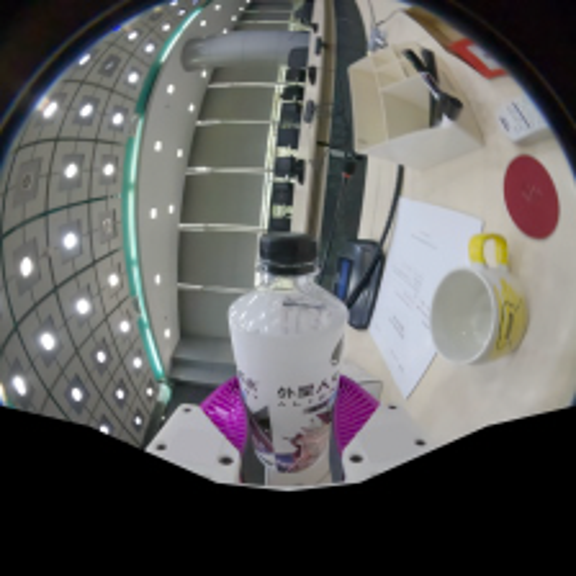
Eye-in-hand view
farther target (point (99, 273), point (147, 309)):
point (147, 309)
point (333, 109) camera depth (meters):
1.19
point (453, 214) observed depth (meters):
0.23
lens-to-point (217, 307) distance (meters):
5.12
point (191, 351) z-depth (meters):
4.57
